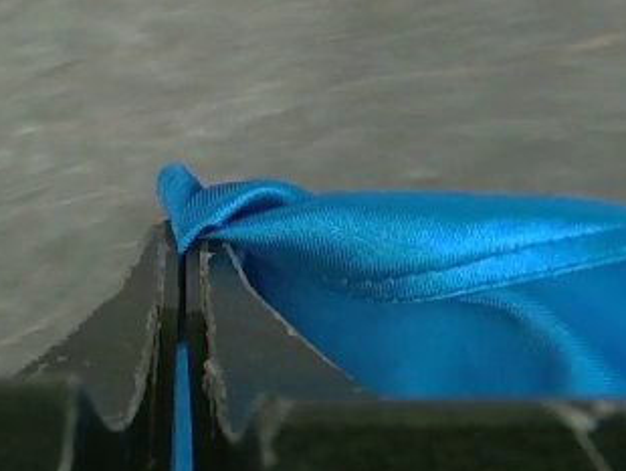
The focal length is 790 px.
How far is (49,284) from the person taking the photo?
1.733 feet

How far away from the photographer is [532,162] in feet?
2.28

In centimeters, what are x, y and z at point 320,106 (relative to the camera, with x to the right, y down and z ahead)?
(0.5, -10.5, 64.4)

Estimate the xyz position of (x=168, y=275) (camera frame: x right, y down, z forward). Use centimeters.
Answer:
(-2.1, 0.6, 11.6)

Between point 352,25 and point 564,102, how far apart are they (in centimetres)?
20.3

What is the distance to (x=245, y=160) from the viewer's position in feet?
1.99

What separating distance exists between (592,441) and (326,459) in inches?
0.44

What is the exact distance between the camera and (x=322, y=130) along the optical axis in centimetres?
63.8

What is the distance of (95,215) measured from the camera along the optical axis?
554 millimetres

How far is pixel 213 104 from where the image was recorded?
0.61 m

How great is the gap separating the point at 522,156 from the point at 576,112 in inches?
3.10

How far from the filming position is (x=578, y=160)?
71.4 cm

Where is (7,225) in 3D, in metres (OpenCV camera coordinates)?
(-0.212, -0.006, 0.530)

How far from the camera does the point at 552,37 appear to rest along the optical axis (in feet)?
2.46

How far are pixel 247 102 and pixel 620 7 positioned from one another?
0.40 meters

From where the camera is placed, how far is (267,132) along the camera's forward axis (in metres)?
0.62
